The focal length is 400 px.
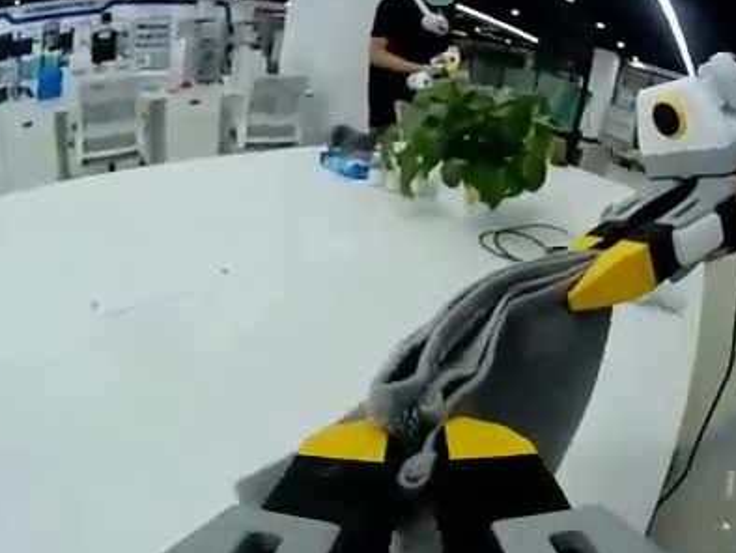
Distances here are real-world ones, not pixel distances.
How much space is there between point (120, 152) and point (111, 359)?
2.363m

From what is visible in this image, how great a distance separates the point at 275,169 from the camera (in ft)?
3.270

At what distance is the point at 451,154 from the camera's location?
741 millimetres

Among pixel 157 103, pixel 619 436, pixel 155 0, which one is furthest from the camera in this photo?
pixel 155 0

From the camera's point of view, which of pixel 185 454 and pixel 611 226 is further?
pixel 185 454

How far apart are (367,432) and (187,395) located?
32.2 centimetres

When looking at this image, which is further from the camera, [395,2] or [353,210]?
[395,2]

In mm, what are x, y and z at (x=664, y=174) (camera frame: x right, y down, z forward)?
(198, -65, 205)

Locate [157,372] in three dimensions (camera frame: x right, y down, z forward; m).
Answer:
(-0.225, 0.105, 0.370)

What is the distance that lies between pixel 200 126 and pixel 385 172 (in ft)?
6.905

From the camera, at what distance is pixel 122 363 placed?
0.368 metres

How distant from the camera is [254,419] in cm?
34.5

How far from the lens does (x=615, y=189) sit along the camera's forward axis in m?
1.388

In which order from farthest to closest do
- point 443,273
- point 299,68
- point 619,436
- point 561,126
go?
1. point 299,68
2. point 561,126
3. point 443,273
4. point 619,436

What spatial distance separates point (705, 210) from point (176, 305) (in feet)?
1.766

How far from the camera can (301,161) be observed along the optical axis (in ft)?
3.553

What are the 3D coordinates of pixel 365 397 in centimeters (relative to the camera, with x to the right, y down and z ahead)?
(-0.5, 12.2, 38.9)

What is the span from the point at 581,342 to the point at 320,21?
3.686 meters

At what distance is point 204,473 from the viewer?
28.4 centimetres

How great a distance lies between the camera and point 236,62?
302.6cm

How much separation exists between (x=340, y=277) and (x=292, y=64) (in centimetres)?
352.1

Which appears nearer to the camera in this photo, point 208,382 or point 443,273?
point 208,382

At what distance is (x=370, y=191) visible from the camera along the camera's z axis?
0.921 m
